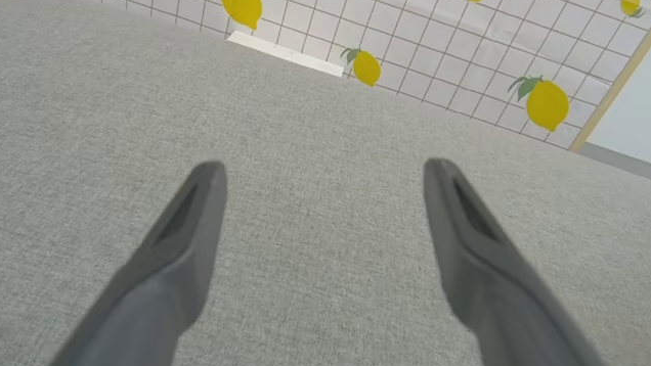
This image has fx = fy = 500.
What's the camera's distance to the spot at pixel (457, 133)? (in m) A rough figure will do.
0.39

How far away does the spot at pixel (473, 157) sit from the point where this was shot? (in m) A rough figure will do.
0.36

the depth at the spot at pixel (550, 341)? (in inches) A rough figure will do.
3

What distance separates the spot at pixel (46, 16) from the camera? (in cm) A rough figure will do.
36

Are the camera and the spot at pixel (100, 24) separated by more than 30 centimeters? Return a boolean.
True

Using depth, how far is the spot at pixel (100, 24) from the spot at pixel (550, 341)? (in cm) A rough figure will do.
39

